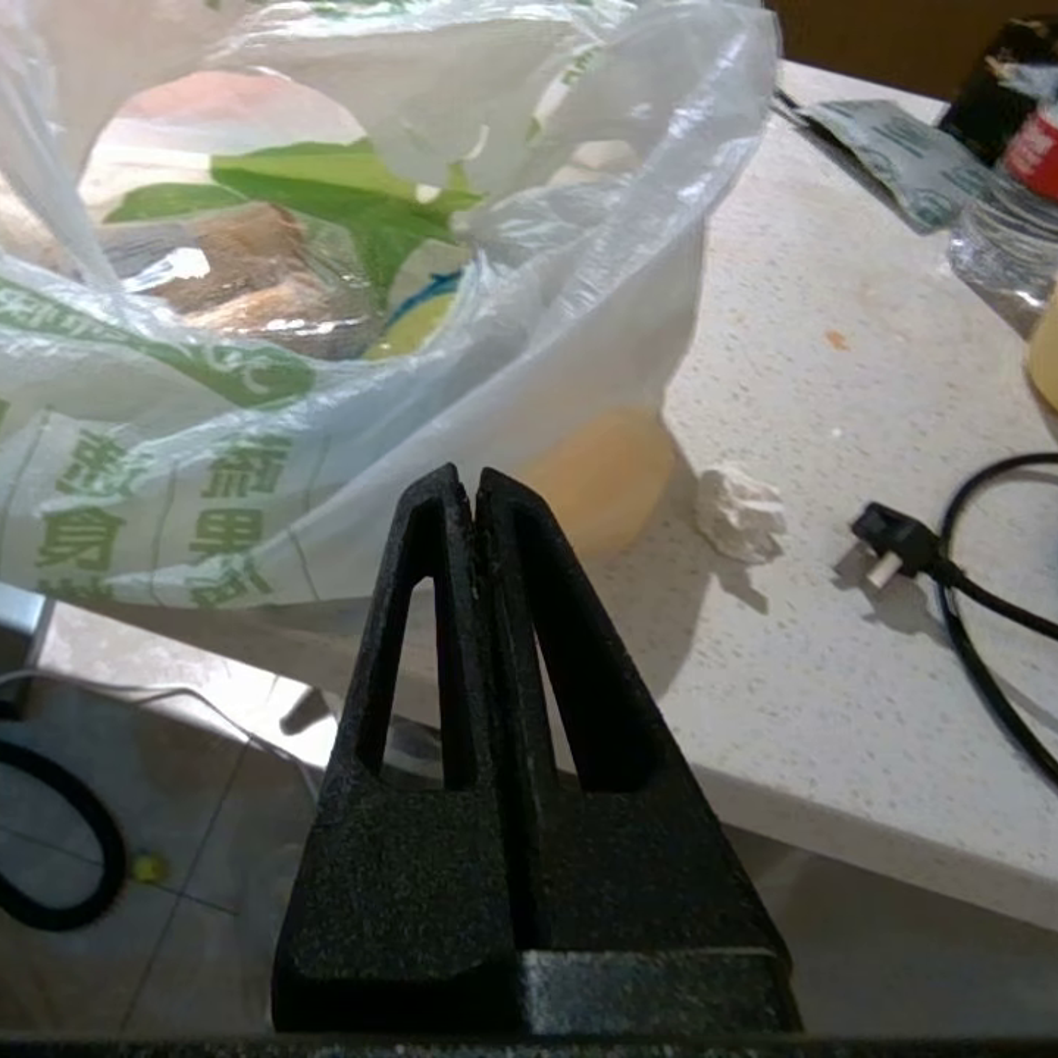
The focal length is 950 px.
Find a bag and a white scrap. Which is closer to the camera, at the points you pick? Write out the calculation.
Bag: pixel (109, 450), depth: about 31.4 cm
White scrap: pixel (735, 509), depth: about 42.3 cm
Depths: 31.4 < 42.3
Closer to the camera: bag
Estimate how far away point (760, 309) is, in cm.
54.6
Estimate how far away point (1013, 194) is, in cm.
54.2
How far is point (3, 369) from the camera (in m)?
0.299
